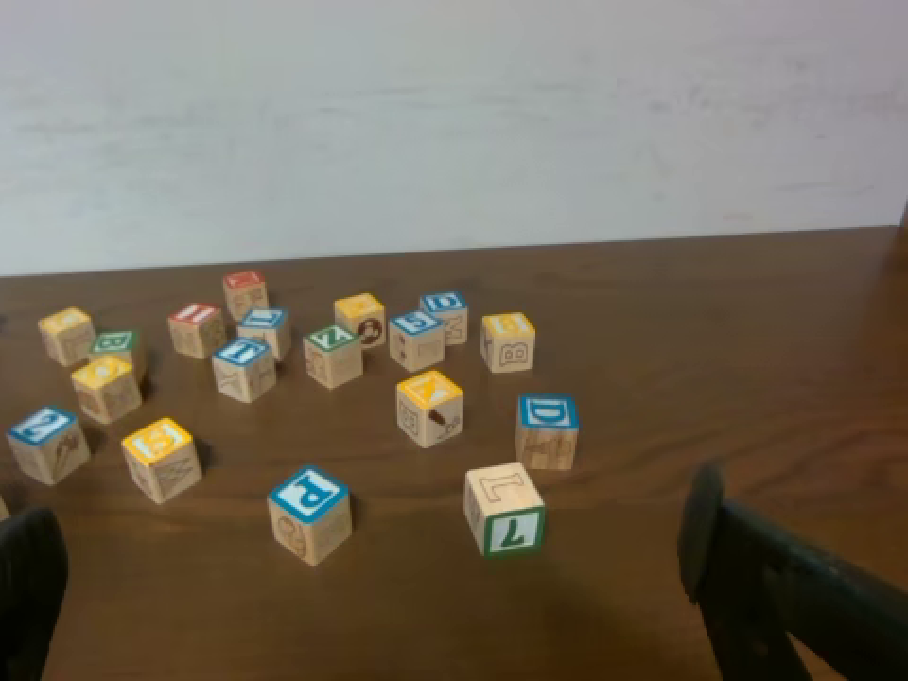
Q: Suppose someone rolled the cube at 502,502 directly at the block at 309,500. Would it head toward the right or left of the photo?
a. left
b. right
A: a
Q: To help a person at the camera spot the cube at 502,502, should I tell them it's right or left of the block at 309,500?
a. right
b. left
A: a
